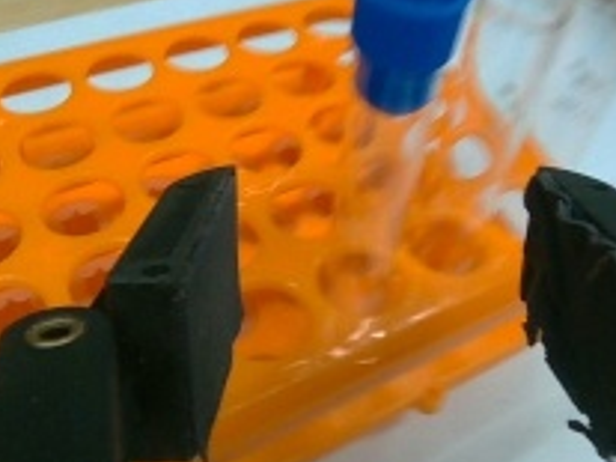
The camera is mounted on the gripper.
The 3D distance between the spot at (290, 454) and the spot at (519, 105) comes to 0.086 metres.
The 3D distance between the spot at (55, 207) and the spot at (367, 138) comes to 0.080 metres.
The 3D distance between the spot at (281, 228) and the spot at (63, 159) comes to 0.057 metres.
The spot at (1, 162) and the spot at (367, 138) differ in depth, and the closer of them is the spot at (367, 138).
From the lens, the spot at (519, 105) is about 0.121 metres away.
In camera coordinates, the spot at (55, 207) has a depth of 0.146 metres.
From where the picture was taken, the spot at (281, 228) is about 0.145 metres away.
